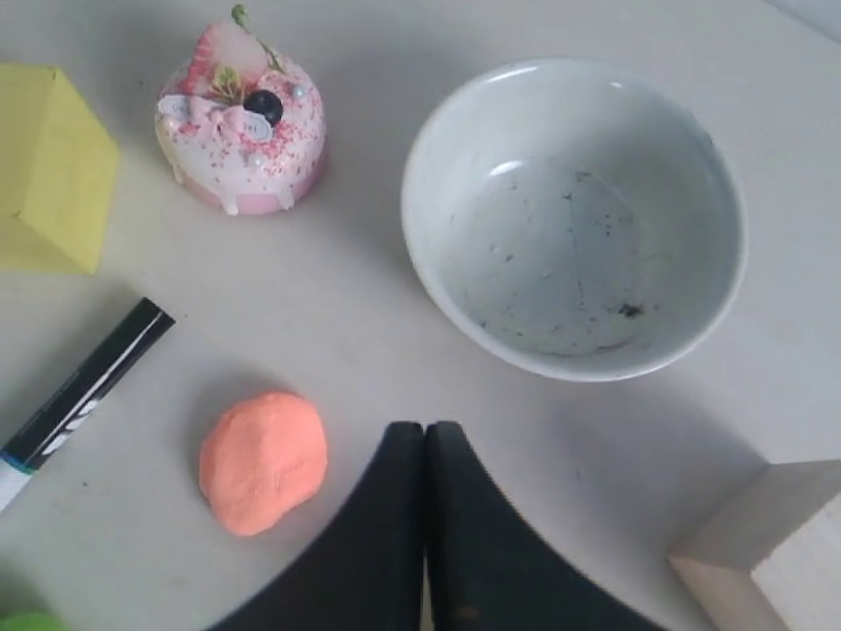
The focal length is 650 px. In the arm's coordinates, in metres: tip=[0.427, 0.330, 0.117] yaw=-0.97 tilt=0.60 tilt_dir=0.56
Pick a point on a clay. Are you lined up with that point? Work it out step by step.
Clay: at (264, 454)
Where the gripper would land if lowered vertically: (403, 461)
Error right in the picture ≈ -0.053 m
Error up in the picture ≈ 0.002 m
Picture right, in the arm's axes = (cos(yaw), sin(yaw)) = (cos(-0.97), sin(-0.97)) = (0.565, -0.825)
Picture up, in the arm's axes = (-sin(yaw), cos(yaw)) = (0.825, 0.565)
Move = error right × picture right + error up × picture up = -0.053 × (0.565, -0.825) + 0.002 × (0.825, 0.565) = (-0.028, 0.045) m
Target = tip + move = (0.427, 0.330) + (-0.028, 0.045) = (0.399, 0.375) m
Distance to move = √((-0.028)² + 0.045²) = 0.053 m
Lined up (within 0.02 m)? 0.053 ≥ 0.02, so no
